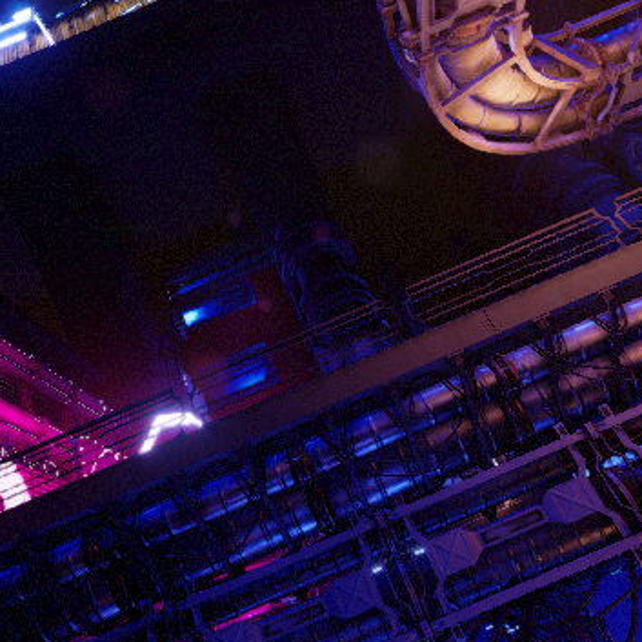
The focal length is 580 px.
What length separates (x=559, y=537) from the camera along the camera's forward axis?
13.1 m

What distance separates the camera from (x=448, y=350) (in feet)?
41.6

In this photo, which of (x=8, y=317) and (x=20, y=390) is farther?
(x=8, y=317)

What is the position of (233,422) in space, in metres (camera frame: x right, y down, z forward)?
(-1.91, 2.14, 12.71)

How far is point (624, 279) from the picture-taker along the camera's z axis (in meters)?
12.7

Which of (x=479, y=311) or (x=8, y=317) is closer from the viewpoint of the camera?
(x=479, y=311)

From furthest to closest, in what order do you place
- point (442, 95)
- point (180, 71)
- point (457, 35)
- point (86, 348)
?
point (86, 348) > point (180, 71) > point (442, 95) > point (457, 35)

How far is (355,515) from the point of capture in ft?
43.9

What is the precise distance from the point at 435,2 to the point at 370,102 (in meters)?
64.3

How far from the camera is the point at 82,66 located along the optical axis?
6002 centimetres

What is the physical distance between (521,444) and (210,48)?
191 feet

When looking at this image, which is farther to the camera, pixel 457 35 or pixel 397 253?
pixel 397 253

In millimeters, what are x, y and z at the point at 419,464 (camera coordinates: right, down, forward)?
(2208, 3207, 13751)

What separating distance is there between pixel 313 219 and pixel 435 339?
151 feet

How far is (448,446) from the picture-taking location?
13980 millimetres

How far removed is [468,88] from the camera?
1362cm

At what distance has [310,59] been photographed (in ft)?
209

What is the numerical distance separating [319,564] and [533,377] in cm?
635

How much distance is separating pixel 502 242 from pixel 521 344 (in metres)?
56.3

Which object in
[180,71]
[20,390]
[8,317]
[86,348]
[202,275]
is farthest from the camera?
[202,275]

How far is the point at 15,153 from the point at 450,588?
63.8 metres

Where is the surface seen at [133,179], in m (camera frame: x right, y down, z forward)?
(-22.98, -17.56, 68.84)

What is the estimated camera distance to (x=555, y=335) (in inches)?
539
